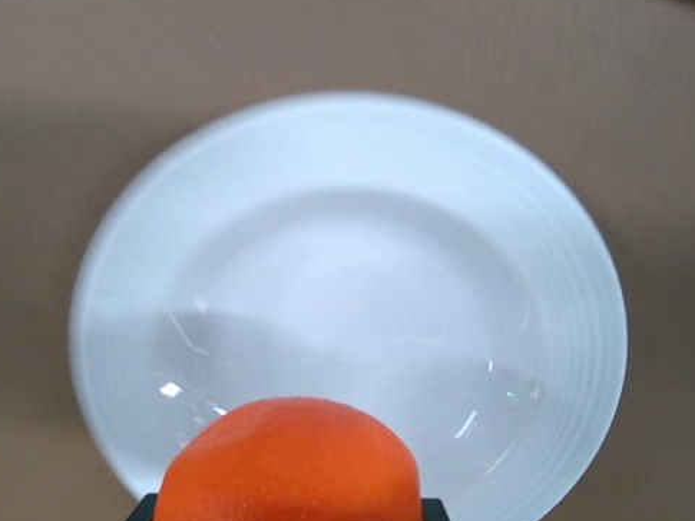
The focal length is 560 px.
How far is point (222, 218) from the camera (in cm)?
20.9
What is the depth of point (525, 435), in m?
0.247
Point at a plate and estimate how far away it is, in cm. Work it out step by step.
Location: (363, 251)
Edge pixels: (82, 263), (625, 359)
Span in the image = sqrt((625 - 82)^2 + (359 - 263)^2) = 551 px
Actual span ≈ 22.4 cm
Distance = focal length * actual span / span in the image = 560 * 22.4 / 551 = 22.8 cm
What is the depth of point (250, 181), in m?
0.204
